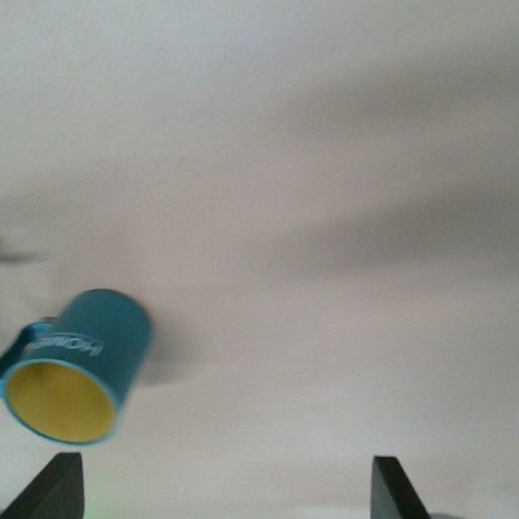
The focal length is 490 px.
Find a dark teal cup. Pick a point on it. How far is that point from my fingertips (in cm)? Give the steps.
Where the fingertips would meet: at (232, 465), depth ≈ 16.4 cm
Dark teal cup: at (48, 391), depth ≈ 35.6 cm
Ahead = object depth − fingertip depth = 35.6 − 16.4 = 19.2 cm
Right of the fingertips ≈ -14.7 cm
Down from the fingertips ≈ 1.7 cm
Straight-line distance = √(ahead² + right² + down²) = √(19.2² + (-14.7)² + 1.7²) = 24.2 cm
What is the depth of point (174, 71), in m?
0.304
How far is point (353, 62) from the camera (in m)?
0.292
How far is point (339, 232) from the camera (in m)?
0.348
